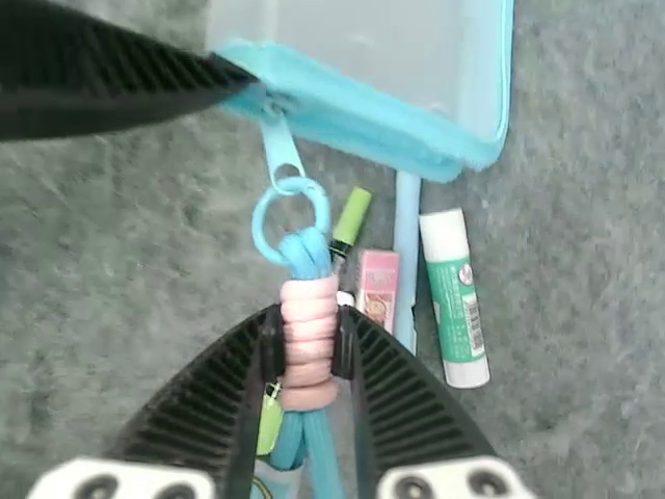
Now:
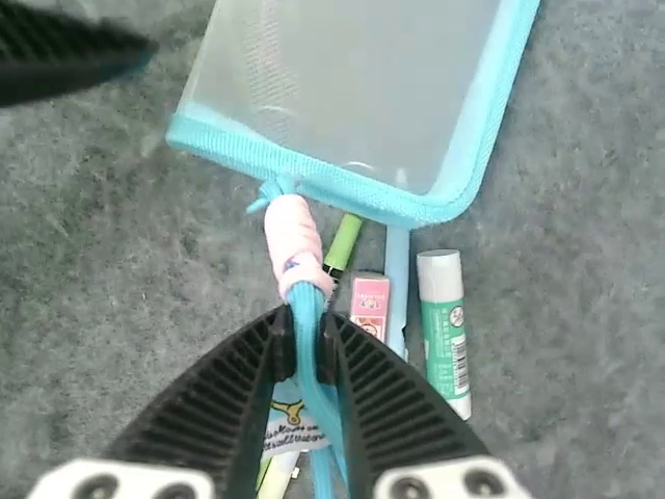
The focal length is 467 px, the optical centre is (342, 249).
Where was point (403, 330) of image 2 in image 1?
[413, 308]
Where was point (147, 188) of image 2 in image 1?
[150, 153]
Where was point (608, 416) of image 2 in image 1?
[620, 404]
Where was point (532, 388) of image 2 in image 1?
[543, 375]
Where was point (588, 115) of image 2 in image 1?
[593, 99]
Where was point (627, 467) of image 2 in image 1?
[640, 462]
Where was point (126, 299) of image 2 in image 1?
[120, 270]
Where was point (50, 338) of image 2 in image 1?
[36, 310]
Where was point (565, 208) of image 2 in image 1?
[573, 189]
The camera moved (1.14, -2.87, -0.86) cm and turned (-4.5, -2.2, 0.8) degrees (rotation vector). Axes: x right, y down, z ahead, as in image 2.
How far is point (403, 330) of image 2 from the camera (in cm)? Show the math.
In image 1: (413, 308)
Lens distortion: small
Without the rotation = (413, 308) rotated by (4.5, 2.2, -0.8) degrees = (431, 270)
Shift in y = 270 − 330 = -60 px
Pixels from centre = 270 − 249 = 21 px
Depth = (focal length × move down − pixels from centre × move ahead) ÷ shift = (467 × (-2.87) − 21 × (-0.86)) ÷ (-60) = (-1340.29 − (-18.06)) ÷ (-60) = -1322.23 ÷ (-60) = 22.0 cm
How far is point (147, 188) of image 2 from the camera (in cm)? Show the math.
In image 1: (150, 153)
Lens distortion: small
Without the rotation = (150, 153) rotated by (4.5, 2.2, -0.8) degrees = (166, 118)
Shift in y = 118 − 188 = -70 px
Pixels from centre = 118 − 249 = -131 px
Depth = (focal length × move down − pixels from centre × move ahead) ÷ shift = (467 × (-2.87) − (-131) × (-0.86)) ÷ (-70) = (-1340.29 − 112.66) ÷ (-70) = -1452.95 ÷ (-70) = 20.8 cm
